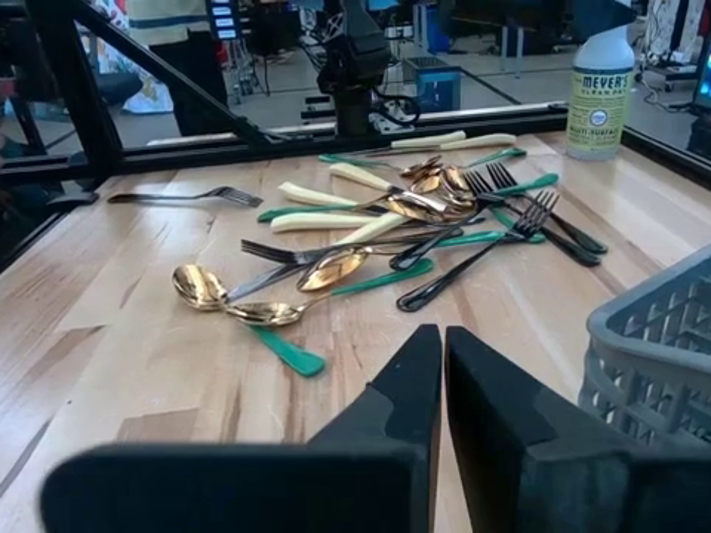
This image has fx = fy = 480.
To grasp the smooth green handle at <304, 361>, the jaws have to slide left.
Ignoring sideways offset, the smooth green handle at <304, 361> is ahead of the fingertips along the gripper's axis by 0.179m.
The vertical component of the smooth green handle at <304, 361>'s offset from the gripper axis, in the wrist image, is 0.116m down.
